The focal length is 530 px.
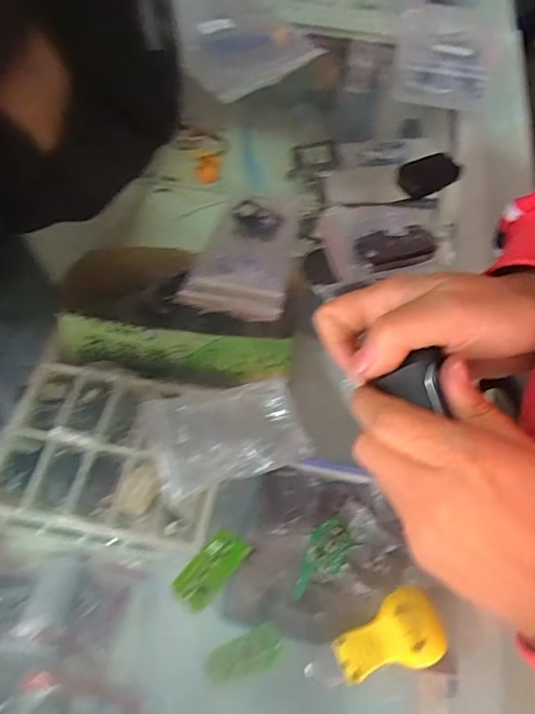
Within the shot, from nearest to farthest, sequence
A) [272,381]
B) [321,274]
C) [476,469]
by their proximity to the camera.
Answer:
[476,469], [272,381], [321,274]

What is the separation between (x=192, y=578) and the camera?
300 mm

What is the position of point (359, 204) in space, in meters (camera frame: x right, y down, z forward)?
(0.147, -0.241, 0.832)

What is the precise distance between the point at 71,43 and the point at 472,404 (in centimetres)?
32.1

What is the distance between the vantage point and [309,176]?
844mm

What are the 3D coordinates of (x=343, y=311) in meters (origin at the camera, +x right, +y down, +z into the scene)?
(0.037, -0.021, 0.250)

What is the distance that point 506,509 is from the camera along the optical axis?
190mm

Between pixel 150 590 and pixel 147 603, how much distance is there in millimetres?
12

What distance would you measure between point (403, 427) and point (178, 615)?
1.512ft

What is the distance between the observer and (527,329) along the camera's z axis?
0.219m

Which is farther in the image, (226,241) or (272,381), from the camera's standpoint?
(226,241)

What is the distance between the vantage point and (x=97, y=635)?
53.6cm

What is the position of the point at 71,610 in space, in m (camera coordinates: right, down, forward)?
(-0.191, 0.249, 0.541)

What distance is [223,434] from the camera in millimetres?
335

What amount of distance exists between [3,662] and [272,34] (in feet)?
2.217

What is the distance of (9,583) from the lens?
54.8cm

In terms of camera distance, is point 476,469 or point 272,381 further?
point 272,381

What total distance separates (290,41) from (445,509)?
0.547 m

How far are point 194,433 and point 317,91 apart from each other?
720 mm

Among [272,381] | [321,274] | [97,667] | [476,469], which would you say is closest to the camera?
[476,469]

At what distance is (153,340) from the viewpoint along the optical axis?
615 mm

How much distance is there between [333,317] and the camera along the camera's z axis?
252 millimetres

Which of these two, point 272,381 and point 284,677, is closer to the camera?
point 272,381
